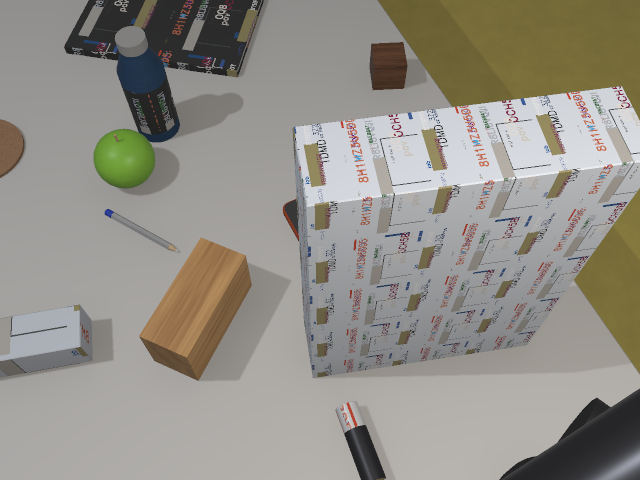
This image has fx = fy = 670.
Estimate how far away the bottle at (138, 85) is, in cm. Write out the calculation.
True size ≈ 4.8 cm
Endpoints: (123, 91), (166, 76)
Size in pixels = √((166 - 123)² + (91 - 76)²) = 46 px
Distance from the camera = focal length × true size / size in pixels = 670 × 4.8 / 46 = 69.9 cm
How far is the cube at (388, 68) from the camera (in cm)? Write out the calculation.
True size ≈ 5.2 cm
Endpoints: (387, 43), (389, 88)
Size in pixels = √((389 - 387)² + (88 - 43)²) = 45 px
Distance from the camera = focal length × true size / size in pixels = 670 × 5.2 / 45 = 77.4 cm
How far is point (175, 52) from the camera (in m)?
0.827
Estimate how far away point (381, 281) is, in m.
0.471
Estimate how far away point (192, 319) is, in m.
0.591
